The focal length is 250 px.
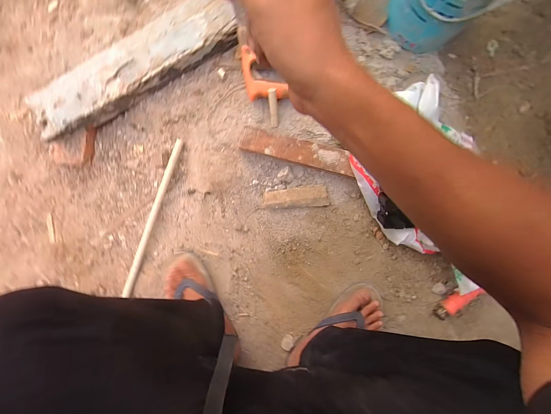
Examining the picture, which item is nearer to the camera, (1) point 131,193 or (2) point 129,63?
(2) point 129,63

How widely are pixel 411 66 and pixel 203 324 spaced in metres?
0.705

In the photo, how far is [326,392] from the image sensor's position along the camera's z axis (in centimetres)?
31.0

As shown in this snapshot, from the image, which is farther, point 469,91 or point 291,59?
point 469,91

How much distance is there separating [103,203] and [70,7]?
1.583ft

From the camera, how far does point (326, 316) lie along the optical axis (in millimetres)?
571

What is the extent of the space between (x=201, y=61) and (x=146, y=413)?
62.7 centimetres

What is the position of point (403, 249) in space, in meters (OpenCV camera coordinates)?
(0.292, 0.097, 0.570)

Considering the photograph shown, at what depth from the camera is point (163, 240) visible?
1.996 feet

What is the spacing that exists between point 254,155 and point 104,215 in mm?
405

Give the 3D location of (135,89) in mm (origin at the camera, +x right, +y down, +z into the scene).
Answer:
(-302, -254, 542)

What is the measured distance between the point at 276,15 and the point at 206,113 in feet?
1.493

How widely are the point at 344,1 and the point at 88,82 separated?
22.55 inches

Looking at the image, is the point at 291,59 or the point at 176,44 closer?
the point at 291,59

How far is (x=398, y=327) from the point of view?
57.2cm

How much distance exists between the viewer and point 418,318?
1.844 feet

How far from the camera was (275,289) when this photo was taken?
600 millimetres

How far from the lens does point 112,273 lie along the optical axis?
0.620 meters

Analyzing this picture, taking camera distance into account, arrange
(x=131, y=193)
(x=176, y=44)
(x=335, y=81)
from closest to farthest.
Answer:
(x=335, y=81) < (x=176, y=44) < (x=131, y=193)

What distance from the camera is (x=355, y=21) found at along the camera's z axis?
560 mm

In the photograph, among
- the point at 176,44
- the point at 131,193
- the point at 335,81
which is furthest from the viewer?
the point at 131,193

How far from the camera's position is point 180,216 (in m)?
0.606

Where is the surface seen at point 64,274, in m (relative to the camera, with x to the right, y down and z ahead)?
(-0.532, 0.170, 0.632)
